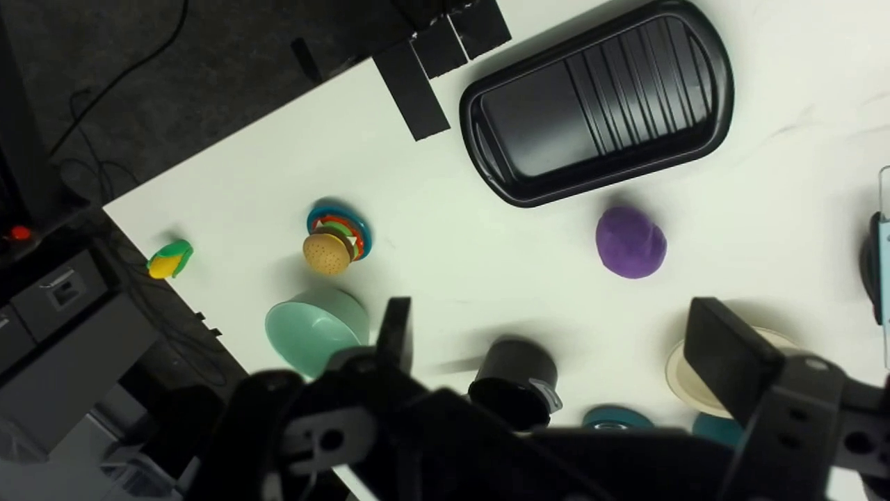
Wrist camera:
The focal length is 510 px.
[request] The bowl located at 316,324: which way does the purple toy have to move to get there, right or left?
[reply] left
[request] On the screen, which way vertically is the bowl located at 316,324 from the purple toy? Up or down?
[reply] down
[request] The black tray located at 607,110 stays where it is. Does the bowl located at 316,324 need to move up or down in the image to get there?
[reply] up
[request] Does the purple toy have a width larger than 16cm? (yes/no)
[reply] no
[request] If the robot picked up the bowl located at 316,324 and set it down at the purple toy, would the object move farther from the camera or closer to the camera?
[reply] closer
